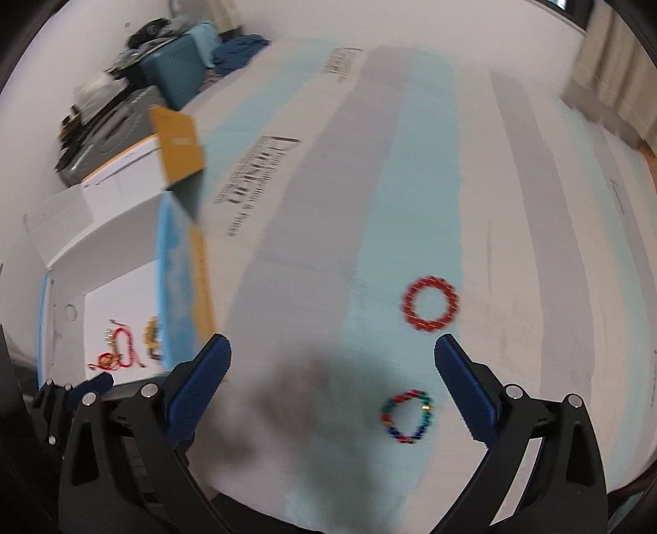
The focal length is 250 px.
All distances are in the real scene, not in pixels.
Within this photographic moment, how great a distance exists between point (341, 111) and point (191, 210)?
1.325 feet

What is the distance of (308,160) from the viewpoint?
0.439 meters

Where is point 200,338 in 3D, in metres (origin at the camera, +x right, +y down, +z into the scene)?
(-0.152, 0.080, 0.250)

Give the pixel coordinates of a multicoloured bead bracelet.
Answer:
[407, 417]

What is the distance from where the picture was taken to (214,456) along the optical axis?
0.229m

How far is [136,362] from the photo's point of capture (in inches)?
10.91

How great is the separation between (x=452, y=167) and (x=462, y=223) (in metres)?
0.137

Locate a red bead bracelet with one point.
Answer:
[429, 304]

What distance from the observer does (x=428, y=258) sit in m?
0.334

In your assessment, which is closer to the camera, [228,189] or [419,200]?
[419,200]

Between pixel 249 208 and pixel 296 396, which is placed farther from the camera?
pixel 249 208

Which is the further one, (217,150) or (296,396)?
(217,150)

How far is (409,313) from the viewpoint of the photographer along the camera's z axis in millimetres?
301

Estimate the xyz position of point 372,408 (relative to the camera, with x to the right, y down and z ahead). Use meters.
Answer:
(0.043, 0.160, 0.255)

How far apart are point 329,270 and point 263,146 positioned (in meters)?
0.328

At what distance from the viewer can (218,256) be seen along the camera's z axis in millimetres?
350

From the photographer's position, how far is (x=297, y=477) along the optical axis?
21.9 centimetres

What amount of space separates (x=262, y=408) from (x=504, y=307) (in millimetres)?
341

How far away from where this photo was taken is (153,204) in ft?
0.889
